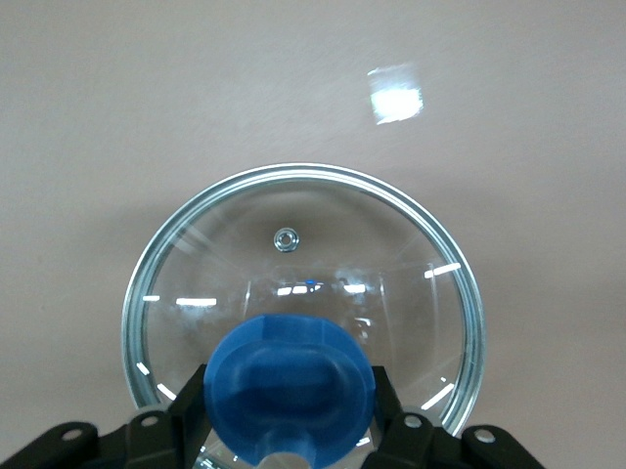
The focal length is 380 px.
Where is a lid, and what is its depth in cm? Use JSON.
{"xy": [311, 239], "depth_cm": 22.9}
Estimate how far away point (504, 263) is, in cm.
24.0
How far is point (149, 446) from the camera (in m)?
0.096
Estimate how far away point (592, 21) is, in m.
0.214
